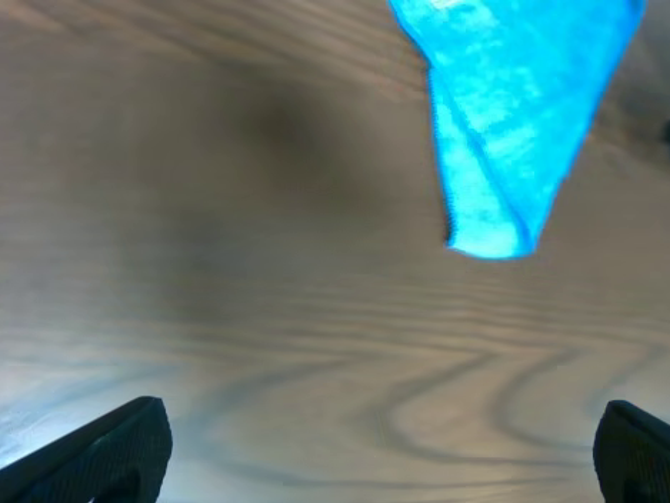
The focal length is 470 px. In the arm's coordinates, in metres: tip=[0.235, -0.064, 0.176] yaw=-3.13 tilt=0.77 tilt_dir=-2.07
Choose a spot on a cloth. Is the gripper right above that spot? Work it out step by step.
Cloth: at (522, 55)
Going straight down, the gripper lands at: (231, 374)
Gap right in the image: about 0.214 m
Gap up in the image: about 0.260 m
Image right, in the arm's axes = (cos(yaw), sin(yaw)) = (cos(-3.13), sin(-3.13)) = (-1.000, -0.012)
Image up, in the arm's axes = (-sin(yaw), cos(yaw)) = (0.012, -1.000)
Move = gap right * image right + gap up * image up = 0.214 * (-1.000, -0.012) + 0.260 * (0.012, -1.000) = (-0.211, -0.263) m
Target = tip + move = (0.235, -0.064) + (-0.211, -0.263) = (0.024, -0.327) m
Distance to move = sqrt((-0.211)^2 + (-0.263)^2) = 0.337 m
Lined up (within 0.02 m)? 0.337 >= 0.02, so no
